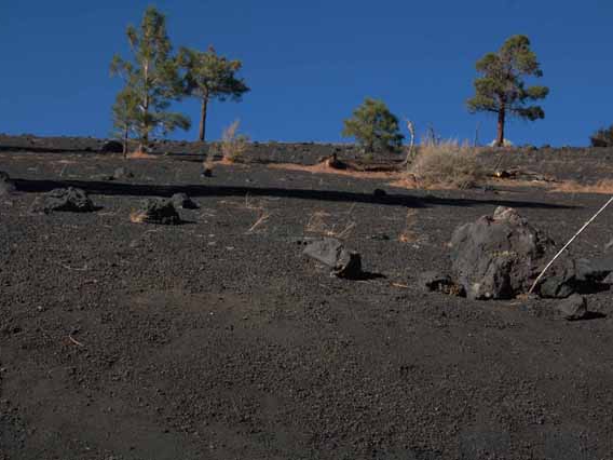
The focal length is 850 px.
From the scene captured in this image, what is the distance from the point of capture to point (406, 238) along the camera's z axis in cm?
940

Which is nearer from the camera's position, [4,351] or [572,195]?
[4,351]

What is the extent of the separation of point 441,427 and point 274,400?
94cm

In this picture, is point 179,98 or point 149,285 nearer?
point 149,285

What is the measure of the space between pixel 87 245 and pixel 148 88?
22132mm

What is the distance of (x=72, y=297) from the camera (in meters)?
5.60

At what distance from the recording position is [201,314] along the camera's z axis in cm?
559

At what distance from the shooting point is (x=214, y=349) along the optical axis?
203 inches

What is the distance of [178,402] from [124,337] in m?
0.76

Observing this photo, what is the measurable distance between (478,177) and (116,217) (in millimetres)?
12840

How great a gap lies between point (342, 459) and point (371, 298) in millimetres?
2145

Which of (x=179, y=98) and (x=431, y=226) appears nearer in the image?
(x=431, y=226)

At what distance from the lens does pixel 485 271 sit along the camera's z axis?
6.81 metres

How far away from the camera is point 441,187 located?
19590 millimetres

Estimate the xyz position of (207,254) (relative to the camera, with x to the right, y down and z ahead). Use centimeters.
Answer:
(-85, 21, 732)

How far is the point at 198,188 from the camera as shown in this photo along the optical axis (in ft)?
49.0

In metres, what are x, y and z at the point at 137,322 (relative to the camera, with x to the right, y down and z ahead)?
(-1.07, 0.58, 5.34)

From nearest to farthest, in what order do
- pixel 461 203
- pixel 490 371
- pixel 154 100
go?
pixel 490 371, pixel 461 203, pixel 154 100

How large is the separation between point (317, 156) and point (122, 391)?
24479mm

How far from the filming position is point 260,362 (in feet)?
16.6

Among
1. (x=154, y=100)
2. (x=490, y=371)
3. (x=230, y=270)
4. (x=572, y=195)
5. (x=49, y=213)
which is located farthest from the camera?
(x=154, y=100)

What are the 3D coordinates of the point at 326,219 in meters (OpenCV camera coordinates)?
(0.26, -0.13, 11.10)

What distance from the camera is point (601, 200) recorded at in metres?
17.8
